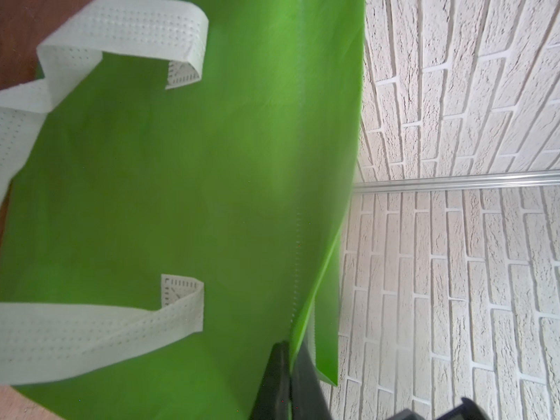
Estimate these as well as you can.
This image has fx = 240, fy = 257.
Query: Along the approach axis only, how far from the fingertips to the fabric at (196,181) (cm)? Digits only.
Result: 4.2
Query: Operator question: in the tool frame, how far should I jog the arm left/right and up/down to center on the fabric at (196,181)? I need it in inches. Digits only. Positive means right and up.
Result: (-1.7, 2.1)
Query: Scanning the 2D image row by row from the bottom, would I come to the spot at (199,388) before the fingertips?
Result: yes
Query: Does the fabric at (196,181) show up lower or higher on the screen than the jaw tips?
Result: higher
